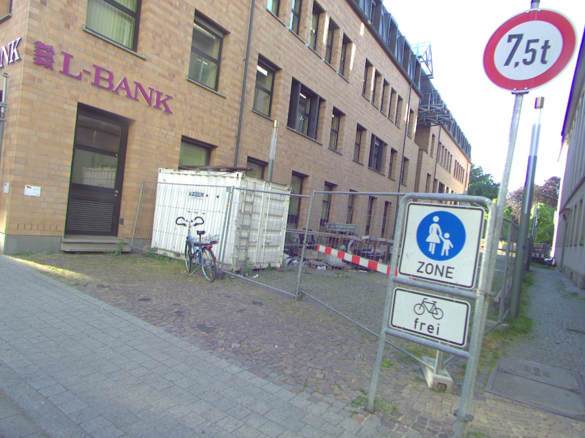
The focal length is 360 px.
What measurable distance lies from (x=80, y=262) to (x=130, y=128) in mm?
3928

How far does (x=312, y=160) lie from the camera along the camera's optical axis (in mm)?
17364

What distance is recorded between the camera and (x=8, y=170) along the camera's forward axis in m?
8.03

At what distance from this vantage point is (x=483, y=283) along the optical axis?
2.55 meters

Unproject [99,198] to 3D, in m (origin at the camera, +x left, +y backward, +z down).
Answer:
(5.14, -9.70, -0.52)

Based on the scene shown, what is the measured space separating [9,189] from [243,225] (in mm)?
5063

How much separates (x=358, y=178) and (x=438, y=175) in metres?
20.0

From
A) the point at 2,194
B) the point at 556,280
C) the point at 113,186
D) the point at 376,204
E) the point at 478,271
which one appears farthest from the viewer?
the point at 376,204

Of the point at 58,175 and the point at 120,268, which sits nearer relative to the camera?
the point at 120,268

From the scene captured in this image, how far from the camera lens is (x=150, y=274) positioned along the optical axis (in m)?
7.73

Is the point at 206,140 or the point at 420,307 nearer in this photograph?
the point at 420,307

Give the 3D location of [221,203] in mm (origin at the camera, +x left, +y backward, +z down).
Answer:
(1750, -8912, -377)

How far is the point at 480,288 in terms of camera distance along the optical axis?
101 inches

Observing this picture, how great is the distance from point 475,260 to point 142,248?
9.60m

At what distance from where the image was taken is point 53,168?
8.47 meters

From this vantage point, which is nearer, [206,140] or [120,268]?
[120,268]

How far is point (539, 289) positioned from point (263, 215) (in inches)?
461

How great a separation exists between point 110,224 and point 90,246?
99 centimetres

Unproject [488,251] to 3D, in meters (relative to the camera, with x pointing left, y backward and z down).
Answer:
(-1.42, -2.58, 0.23)

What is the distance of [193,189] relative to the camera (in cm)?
937

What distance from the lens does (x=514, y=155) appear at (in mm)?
2607

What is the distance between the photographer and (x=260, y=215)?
9.41 metres

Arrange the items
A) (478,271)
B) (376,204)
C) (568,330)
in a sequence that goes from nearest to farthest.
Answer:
(478,271) < (568,330) < (376,204)
